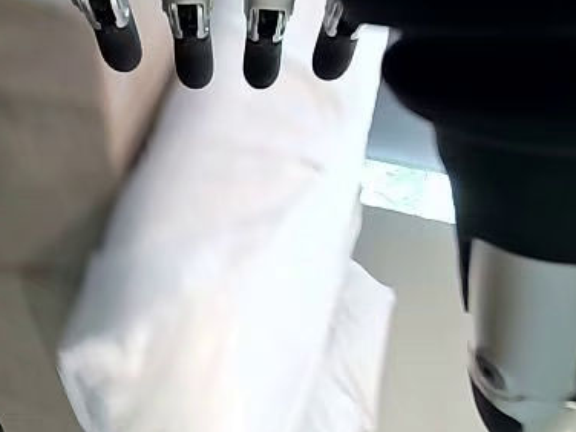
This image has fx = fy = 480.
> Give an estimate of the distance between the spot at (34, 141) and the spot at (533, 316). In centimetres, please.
27.0 centimetres
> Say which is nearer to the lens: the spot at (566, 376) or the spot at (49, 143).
the spot at (566, 376)
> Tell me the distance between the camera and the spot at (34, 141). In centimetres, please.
26.8 centimetres
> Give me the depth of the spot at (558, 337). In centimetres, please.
8.6 centimetres
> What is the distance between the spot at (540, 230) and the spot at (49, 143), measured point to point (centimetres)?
26.5 centimetres
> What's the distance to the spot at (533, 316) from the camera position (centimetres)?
8.5 centimetres
